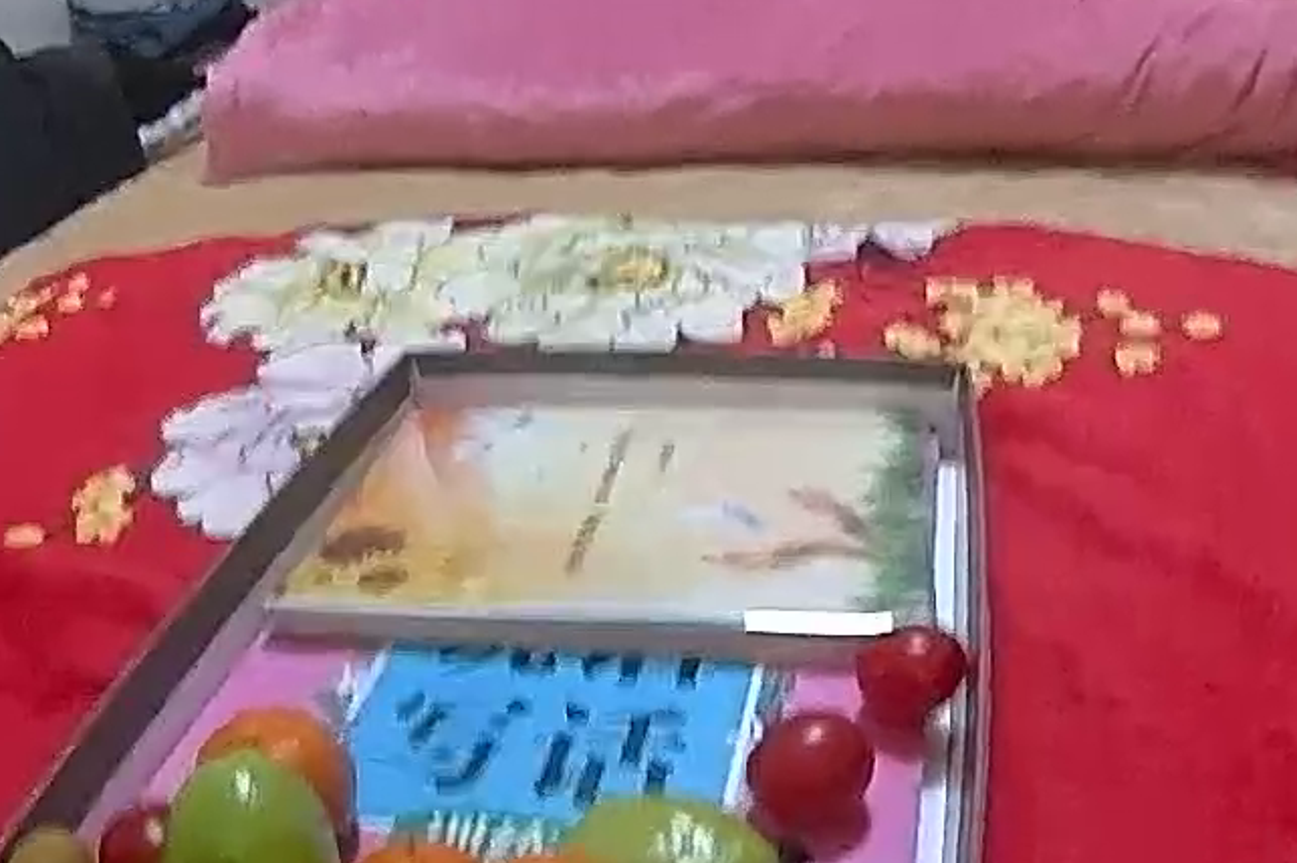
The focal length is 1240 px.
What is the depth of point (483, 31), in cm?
84.7
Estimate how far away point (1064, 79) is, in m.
0.716
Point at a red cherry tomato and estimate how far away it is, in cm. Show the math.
Pixel: (809, 767)
Endpoints: (809, 710), (809, 837)
Span in pixels = 837 − 710 = 127 px
Actual span ≈ 3.1 cm
Depth = focal length × actual span ÷ span in pixels = 1240 × 3.1 ÷ 127 = 30.3 cm
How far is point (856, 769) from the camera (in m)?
0.298
